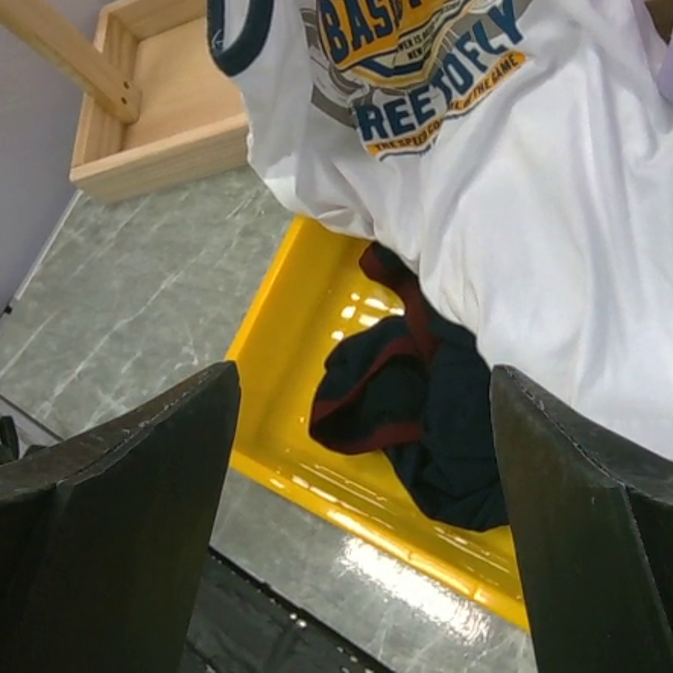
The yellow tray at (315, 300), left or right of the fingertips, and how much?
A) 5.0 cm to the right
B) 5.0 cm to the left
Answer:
B)
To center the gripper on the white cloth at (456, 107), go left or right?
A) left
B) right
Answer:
B)
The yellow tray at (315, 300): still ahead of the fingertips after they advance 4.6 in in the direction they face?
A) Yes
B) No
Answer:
A)
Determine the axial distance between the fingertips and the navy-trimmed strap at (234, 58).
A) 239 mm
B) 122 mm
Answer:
A)
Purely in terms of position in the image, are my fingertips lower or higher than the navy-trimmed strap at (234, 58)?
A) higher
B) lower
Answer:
B)
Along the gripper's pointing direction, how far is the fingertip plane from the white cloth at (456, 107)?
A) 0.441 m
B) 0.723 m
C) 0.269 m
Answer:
C)
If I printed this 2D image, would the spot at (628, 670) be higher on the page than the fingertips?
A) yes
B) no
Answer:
B)
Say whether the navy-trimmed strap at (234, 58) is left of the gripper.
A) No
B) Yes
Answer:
B)
